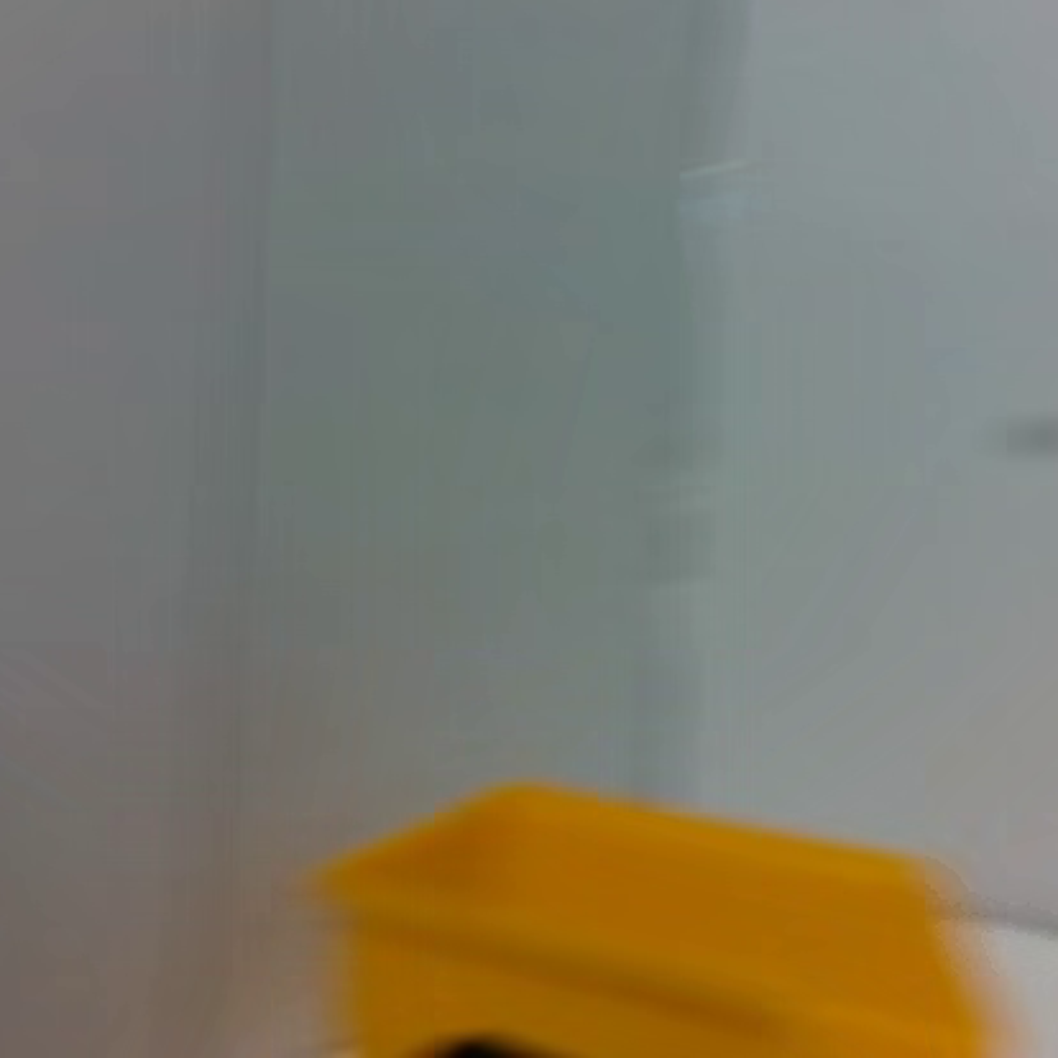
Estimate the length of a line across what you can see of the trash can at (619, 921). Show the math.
Real span ≈ 22.8 cm
Edge pixels: (328, 921), (957, 921)
Span in the image = 957 − 328 = 629 px
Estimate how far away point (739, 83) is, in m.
0.90
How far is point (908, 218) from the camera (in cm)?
85.1
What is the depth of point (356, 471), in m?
0.67
